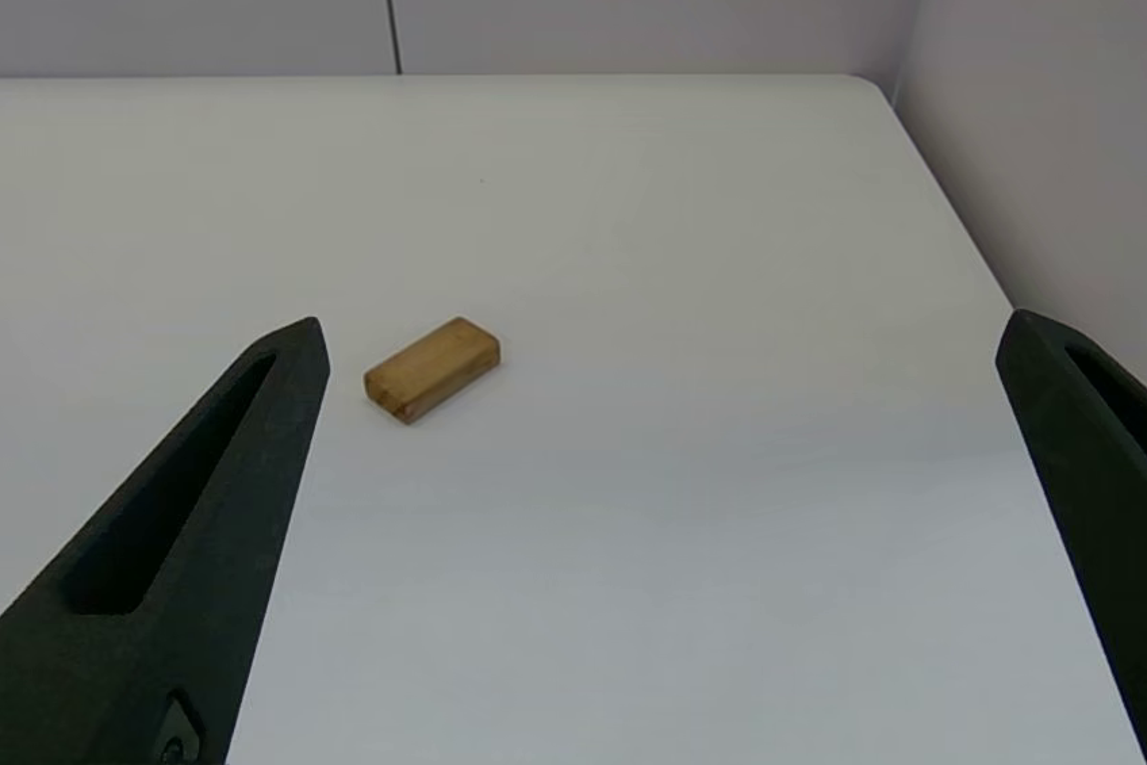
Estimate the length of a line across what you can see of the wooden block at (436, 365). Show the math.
True size ≈ 6.1 cm
Edges: (379, 404), (485, 332)
Apparent size = √((485 - 379)² + (404 - 332)²) = 128 px
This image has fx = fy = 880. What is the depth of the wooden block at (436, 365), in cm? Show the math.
Depth = focal length · true size / apparent size = 880 · 6.1 / 128 = 41.9 cm
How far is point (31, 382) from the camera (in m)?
0.409
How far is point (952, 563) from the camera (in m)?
0.326
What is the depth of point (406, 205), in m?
0.536
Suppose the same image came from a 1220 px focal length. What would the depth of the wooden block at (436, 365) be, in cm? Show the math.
Depth = focal length · true size / apparent size = 1220 · 6.1 / 128 = 58.1 cm
